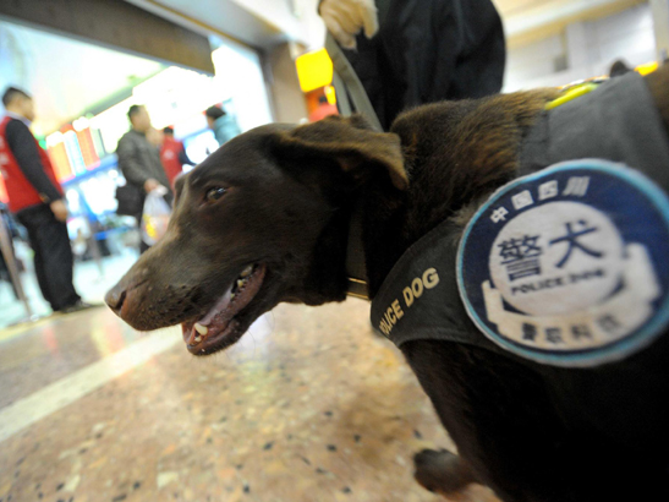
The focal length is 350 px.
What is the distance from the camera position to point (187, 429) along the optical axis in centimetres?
127

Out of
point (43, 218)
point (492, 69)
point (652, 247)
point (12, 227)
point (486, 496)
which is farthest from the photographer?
point (12, 227)

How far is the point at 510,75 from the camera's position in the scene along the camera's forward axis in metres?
14.1

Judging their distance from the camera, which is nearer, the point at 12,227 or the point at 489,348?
the point at 489,348

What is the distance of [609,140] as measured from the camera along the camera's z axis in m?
0.46

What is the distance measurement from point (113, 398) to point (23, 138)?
300 centimetres

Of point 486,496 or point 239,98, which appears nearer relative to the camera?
point 486,496

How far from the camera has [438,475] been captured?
859mm

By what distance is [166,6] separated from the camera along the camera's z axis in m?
4.46

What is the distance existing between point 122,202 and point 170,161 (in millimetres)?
1022

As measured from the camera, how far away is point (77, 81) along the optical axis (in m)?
7.16

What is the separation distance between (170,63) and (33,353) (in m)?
4.30

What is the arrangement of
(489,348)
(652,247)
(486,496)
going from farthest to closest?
(486,496) → (489,348) → (652,247)

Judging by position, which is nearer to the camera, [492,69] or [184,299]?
[184,299]

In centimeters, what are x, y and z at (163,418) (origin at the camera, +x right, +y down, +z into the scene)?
(-68, 66, 137)

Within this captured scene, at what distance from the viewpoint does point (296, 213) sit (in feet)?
2.87

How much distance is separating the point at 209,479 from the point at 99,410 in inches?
33.2

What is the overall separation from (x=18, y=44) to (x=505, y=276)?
7.45 meters

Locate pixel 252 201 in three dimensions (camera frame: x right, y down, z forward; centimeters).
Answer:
(-21, -13, 89)

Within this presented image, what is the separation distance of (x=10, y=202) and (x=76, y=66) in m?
4.47

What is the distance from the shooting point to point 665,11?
11.4 ft

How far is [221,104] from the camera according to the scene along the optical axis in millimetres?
6653

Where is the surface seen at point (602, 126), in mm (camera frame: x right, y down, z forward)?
(352, -164, 477)
